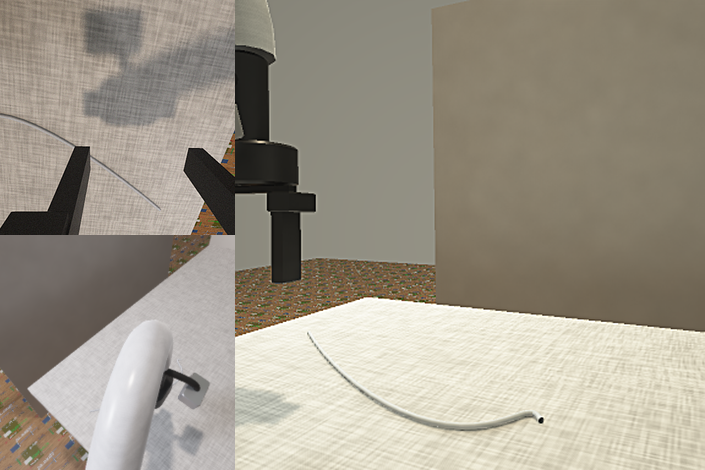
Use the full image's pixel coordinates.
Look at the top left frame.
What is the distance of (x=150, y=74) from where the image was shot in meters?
0.20

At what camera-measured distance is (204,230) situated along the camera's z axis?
46.11 inches

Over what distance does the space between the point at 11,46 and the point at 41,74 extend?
1.79 inches

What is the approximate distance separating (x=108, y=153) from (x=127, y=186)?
6.9 centimetres

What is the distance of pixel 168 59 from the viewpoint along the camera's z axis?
192 millimetres

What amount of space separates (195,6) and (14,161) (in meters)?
0.32

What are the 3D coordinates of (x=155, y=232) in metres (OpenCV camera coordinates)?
(0.070, 0.215, 0.281)

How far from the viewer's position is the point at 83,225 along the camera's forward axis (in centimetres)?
26.9

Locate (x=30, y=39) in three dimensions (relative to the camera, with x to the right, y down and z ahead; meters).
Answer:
(-0.104, -0.094, 0.177)

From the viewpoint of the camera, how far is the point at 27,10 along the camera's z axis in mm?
168

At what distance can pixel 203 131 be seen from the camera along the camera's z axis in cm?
22.5

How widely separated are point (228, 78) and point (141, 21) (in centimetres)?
13.7

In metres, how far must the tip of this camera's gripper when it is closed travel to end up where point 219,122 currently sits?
0.17

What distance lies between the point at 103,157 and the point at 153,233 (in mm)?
187

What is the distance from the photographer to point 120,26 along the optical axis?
17.8cm

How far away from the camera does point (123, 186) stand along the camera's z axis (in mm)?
247

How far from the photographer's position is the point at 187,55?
0.19 metres

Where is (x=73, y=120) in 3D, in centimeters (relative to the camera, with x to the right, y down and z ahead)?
(-6.3, 0.5, 20.9)

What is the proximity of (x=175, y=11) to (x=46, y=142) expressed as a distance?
24.0 centimetres
